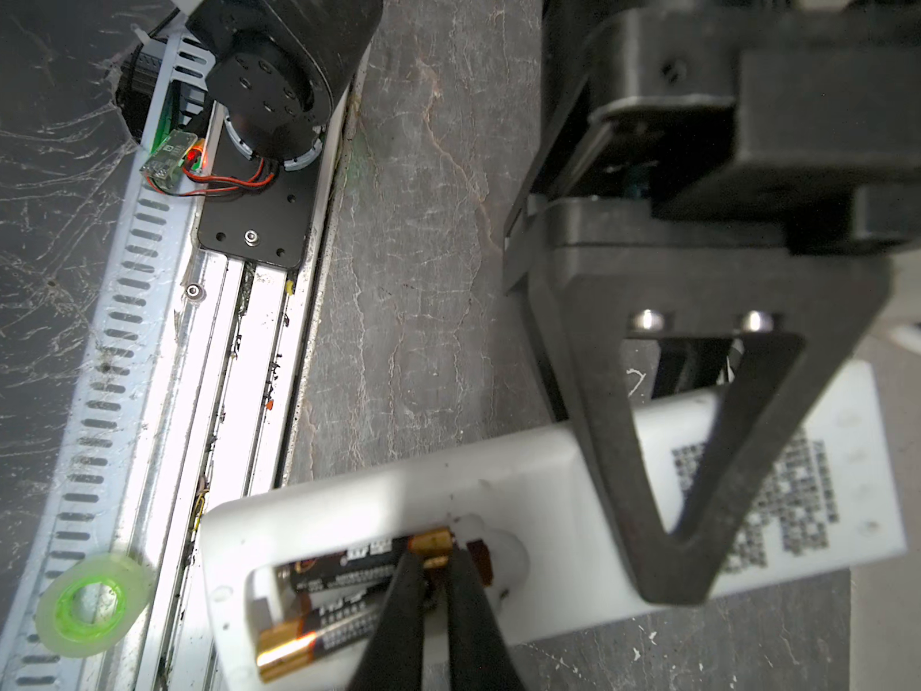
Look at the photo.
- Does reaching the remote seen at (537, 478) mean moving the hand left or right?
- I'm going with right.
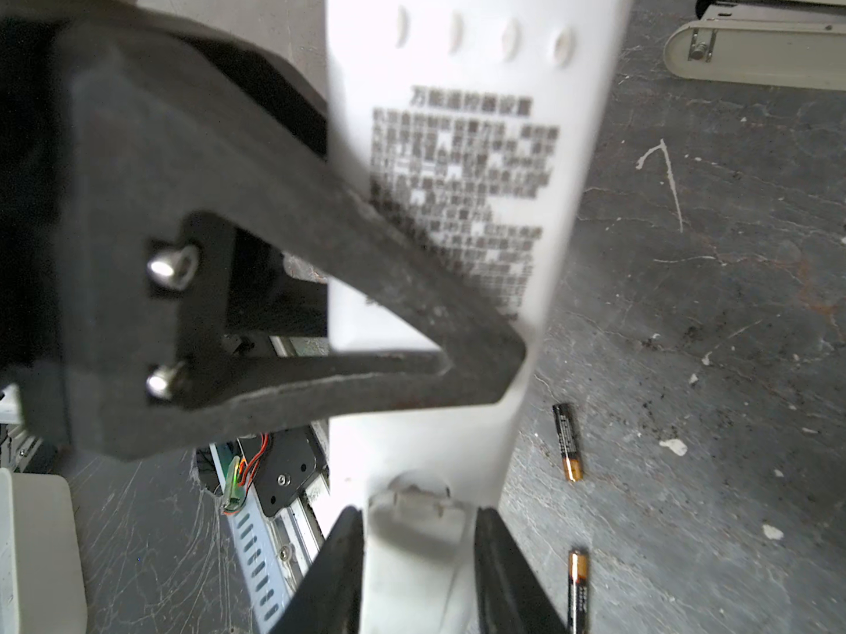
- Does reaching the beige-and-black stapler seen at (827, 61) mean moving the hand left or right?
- I'm going with right.
